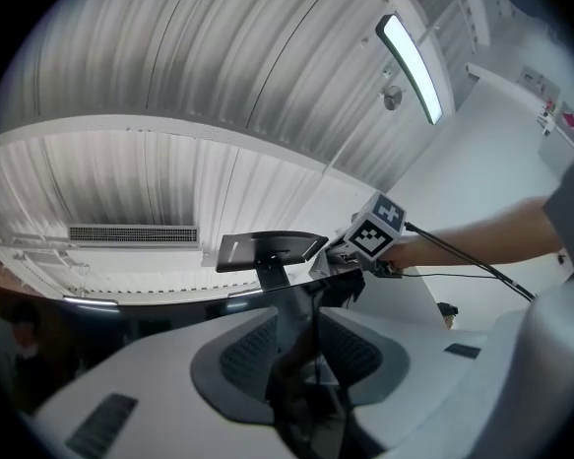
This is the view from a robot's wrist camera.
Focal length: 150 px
Input: How far away from the viewer does the spot at pixel 317,227 sit (metres)?
Output: 2.70 m
Input: Tell me how far into the scene the spot at pixel 304,295 sits, measured from the camera. In metres, please.
Output: 0.21 m
Input: If you stretched a string from the spot at pixel 179,261 straight to the spot at pixel 304,295, how long would it be (metres)?
Output: 2.01 m
Input: Is the spot at pixel 337,181 nearer the camera than the spot at pixel 295,116, or is it the reverse?
Output: the spot at pixel 295,116
Input: ok so the spot at pixel 179,261 and the spot at pixel 414,176, which one is further away from the camera in this shot
Output: the spot at pixel 414,176
